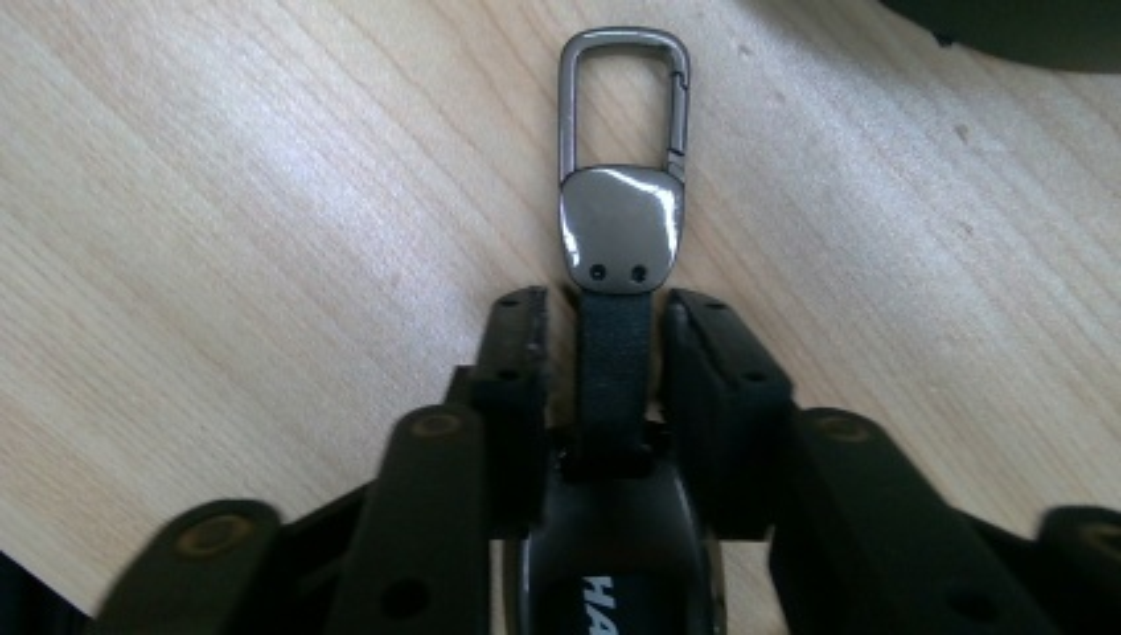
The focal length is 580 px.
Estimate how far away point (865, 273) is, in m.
0.105
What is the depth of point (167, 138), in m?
0.103
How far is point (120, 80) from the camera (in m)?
0.100
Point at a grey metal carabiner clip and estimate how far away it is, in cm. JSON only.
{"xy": [619, 199], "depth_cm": 8.1}
